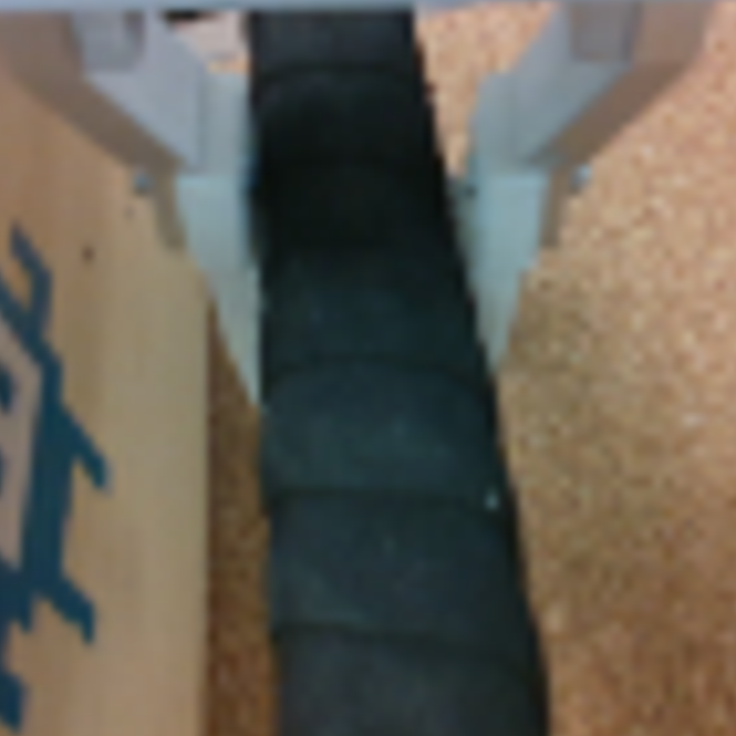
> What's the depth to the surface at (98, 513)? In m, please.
0.212 m
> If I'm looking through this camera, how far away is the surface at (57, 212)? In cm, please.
21.5 cm
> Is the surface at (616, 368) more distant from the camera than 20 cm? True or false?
True
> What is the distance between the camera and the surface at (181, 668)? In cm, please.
25.1 cm
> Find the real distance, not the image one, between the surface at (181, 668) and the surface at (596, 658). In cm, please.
9.7 cm
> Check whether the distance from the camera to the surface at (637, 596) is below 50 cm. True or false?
True
